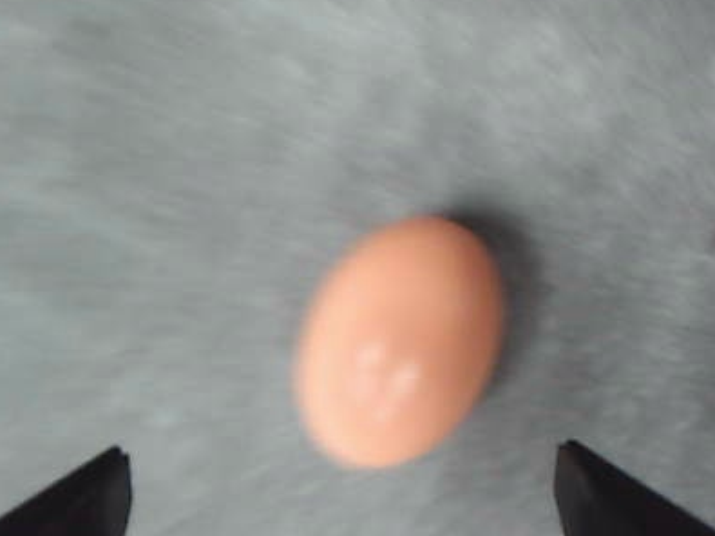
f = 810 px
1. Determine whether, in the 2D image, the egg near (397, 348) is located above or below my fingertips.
Above
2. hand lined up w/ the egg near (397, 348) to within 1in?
Yes
